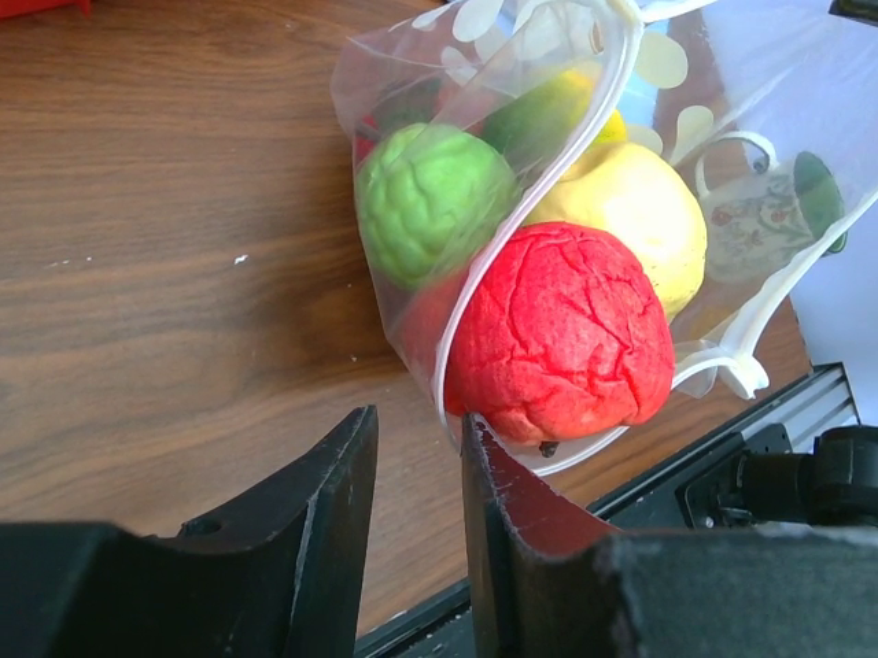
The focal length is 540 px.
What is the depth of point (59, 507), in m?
0.242
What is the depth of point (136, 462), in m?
0.261
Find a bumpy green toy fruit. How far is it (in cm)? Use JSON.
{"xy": [428, 199], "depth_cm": 19.8}
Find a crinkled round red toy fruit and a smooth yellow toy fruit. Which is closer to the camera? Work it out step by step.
Crinkled round red toy fruit: at (563, 344), depth ≈ 14.4 cm
Smooth yellow toy fruit: at (631, 226), depth ≈ 18.4 cm
Comparison: 14.4 < 18.4
Closer to the camera: crinkled round red toy fruit
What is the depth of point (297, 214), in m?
0.331
